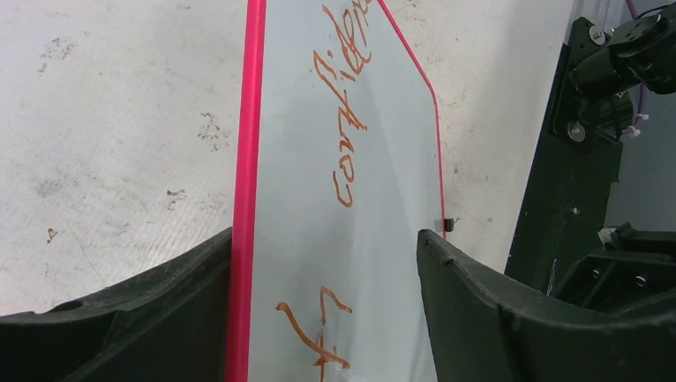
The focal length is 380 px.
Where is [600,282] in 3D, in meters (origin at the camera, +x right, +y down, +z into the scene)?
(0.148, 0.052, 0.210)

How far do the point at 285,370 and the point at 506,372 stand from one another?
0.273ft

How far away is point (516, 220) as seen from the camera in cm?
44.6

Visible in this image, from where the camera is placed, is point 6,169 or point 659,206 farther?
point 659,206

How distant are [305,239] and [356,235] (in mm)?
48

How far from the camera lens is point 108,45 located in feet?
1.127

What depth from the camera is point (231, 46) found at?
1.242ft

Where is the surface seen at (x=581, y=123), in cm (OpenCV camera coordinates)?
(32.3, -9.0, 49.9)

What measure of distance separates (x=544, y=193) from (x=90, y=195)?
48.3cm

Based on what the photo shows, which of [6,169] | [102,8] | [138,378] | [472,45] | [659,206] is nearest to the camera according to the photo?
[138,378]

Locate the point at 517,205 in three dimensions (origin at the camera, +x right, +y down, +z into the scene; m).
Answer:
(0.214, 0.018, 0.451)

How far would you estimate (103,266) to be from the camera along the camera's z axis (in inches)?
12.29

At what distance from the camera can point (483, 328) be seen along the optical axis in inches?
3.00

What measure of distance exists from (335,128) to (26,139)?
0.284 metres

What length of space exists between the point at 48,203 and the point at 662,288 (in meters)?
0.418

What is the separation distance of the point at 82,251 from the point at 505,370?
1.117 ft

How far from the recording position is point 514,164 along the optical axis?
460mm

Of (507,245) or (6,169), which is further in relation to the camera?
(507,245)

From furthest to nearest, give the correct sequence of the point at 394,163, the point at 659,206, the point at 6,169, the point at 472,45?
the point at 659,206 > the point at 472,45 > the point at 6,169 > the point at 394,163

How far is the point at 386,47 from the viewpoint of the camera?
0.268 metres

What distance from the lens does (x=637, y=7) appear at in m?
0.596

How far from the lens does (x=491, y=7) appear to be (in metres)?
0.495

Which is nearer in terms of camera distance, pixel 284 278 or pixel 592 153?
pixel 284 278
